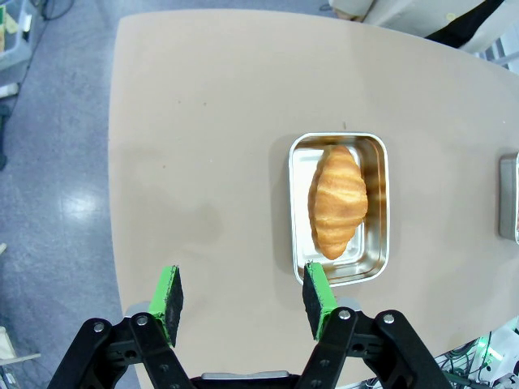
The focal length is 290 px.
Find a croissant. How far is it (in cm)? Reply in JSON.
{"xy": [337, 198], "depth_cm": 34.5}
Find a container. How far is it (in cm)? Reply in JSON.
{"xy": [362, 261], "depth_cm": 39.0}
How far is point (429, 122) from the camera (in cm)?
40.4
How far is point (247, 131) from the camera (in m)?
0.369
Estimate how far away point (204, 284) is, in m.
0.378
